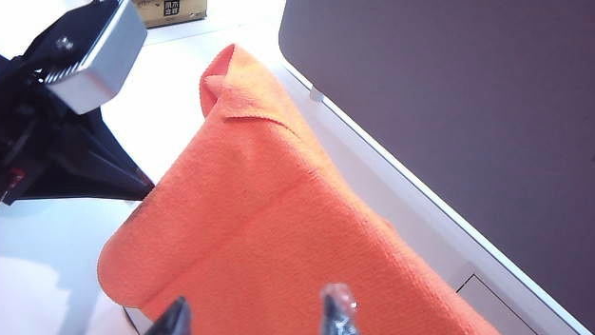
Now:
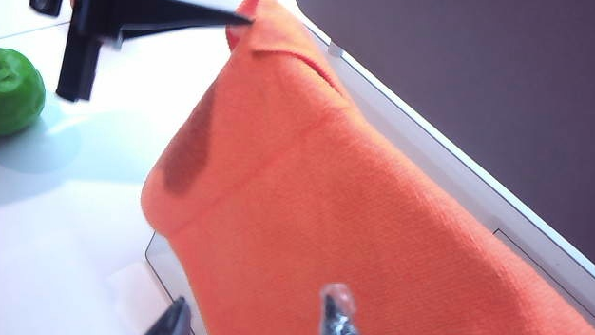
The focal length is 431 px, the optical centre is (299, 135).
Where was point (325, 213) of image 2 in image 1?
[301, 273]
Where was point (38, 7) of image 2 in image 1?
moved
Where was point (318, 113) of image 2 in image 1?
[293, 176]
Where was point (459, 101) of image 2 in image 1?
[432, 149]
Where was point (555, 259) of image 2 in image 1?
[533, 303]
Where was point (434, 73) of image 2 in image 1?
[408, 123]
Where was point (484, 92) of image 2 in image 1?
[455, 141]
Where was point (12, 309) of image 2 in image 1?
out of view
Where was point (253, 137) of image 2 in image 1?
[231, 198]
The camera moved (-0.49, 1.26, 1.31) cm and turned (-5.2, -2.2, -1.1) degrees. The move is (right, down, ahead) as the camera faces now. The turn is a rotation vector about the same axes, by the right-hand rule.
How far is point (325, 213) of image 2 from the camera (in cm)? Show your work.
In image 1: (301, 273)
Lens distortion: small
Without the rotation = (301, 273) rotated by (5.2, 2.2, 1.1) degrees = (315, 231)
Parallax in y = 231 - 213 = 18 px
Pixels from centre = 231 - 135 = 96 px
Depth = (focal length * move down - pixels from centre * move ahead) / parallax = (431 * 1.26 - 96 * 1.31) / 18 = (543.06 - 125.76) / 18 = 417.3 / 18 = 23.2 cm
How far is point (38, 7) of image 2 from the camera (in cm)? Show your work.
In image 1: it moved, so can't triangulate
Estimated depth ~ 22.5 cm
